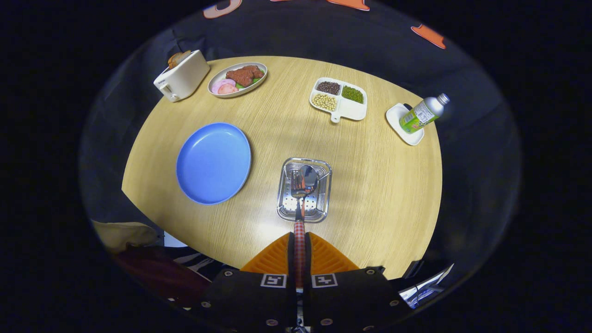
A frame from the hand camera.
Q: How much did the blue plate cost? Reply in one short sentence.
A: I can't tell the plate's price from the photo.
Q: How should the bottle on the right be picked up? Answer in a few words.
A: Grip its sides, keeping it upright.
Q: Give the depth of the point at x=299, y=240 relative to the camera.
A: 12.5 centimetres
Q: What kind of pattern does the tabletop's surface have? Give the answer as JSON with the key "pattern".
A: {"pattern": "wood grain"}
